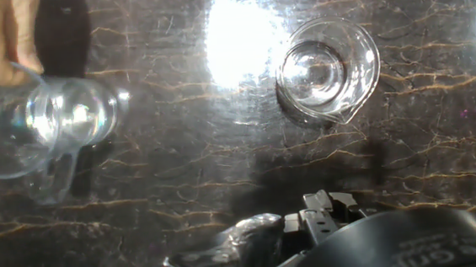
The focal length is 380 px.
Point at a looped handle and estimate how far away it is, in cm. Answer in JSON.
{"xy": [47, 182], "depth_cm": 43.3}
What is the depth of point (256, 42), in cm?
42.5
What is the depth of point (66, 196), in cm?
43.4
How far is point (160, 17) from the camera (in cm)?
42.2
